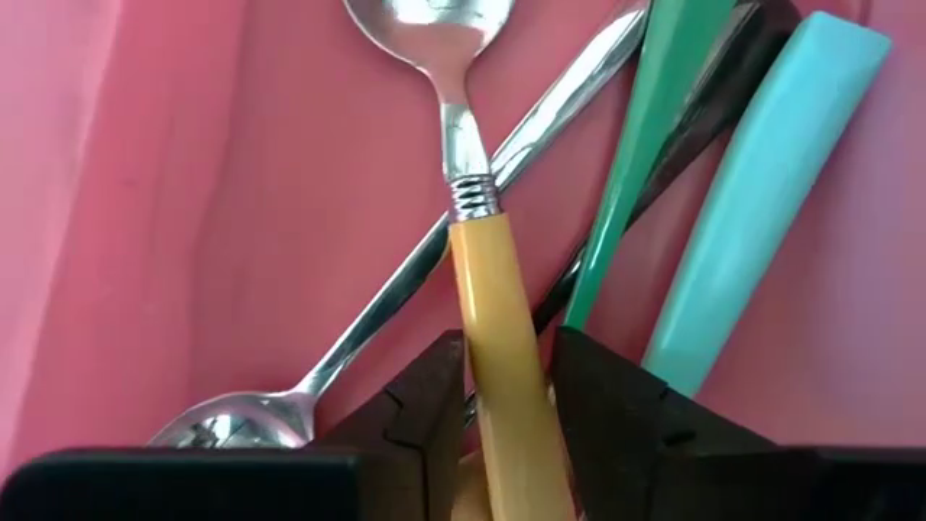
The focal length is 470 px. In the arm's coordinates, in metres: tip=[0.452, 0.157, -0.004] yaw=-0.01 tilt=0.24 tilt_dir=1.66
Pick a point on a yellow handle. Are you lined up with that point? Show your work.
Yellow handle: at (485, 306)
Going straight down, the gripper lands at: (510, 346)
Gap right in the picture: about -0.005 m
Gap up in the picture: about 0.011 m
Picture right, in the arm's axes = (cos(yaw), sin(yaw)) = (cos(-0.01), sin(-0.01)) = (1.000, -0.010)
Picture up, in the arm's axes = (-sin(yaw), cos(yaw)) = (0.010, 1.000)
Move = gap right * picture right + gap up * picture up = -0.005 * (1.000, -0.010) + 0.011 * (0.010, 1.000) = (-0.005, 0.011) m
Target = tip + move = (0.452, 0.157) + (-0.005, 0.011) = (0.447, 0.168) m
Distance to move = sqrt((-0.005)^2 + 0.011^2) = 0.012 m
Lined up (within 0.02 m)? 0.012 < 0.02, so yes
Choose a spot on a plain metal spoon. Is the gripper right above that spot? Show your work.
Plain metal spoon: at (436, 246)
Going straight down, the gripper lands at: (510, 346)
Gap right in the picture: about -0.017 m
Gap up in the picture: about 0.023 m
Picture right, in the arm's axes = (cos(yaw), sin(yaw)) = (cos(-0.01), sin(-0.01)) = (1.000, -0.010)
Picture up, in the arm's axes = (-sin(yaw), cos(yaw)) = (0.010, 1.000)
Move = gap right * picture right + gap up * picture up = -0.017 * (1.000, -0.010) + 0.023 * (0.010, 1.000) = (-0.017, 0.023) m
Target = tip + move = (0.452, 0.157) + (-0.017, 0.023) = (0.435, 0.180) m
Distance to move = sqrt((-0.017)^2 + 0.023^2) = 0.029 m
Lined up (within 0.02 m)? 0.029 >= 0.02, so no
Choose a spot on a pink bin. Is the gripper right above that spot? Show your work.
Pink bin: at (175, 217)
Going straight down, the gripper lands at: (510, 346)
Gap right in the picture: about -0.080 m
Gap up in the picture: about 0.030 m
Picture right, in the arm's axes = (cos(yaw), sin(yaw)) = (cos(-0.01), sin(-0.01)) = (1.000, -0.010)
Picture up, in the arm's axes = (-sin(yaw), cos(yaw)) = (0.010, 1.000)
Move = gap right * picture right + gap up * picture up = -0.080 * (1.000, -0.010) + 0.030 * (0.010, 1.000) = (-0.080, 0.031) m
Target = tip + move = (0.452, 0.157) + (-0.080, 0.031) = (0.372, 0.188) m
Distance to move = sqrt((-0.080)^2 + 0.031^2) = 0.086 m
Lined up (within 0.02 m)? 0.086 >= 0.02, so no
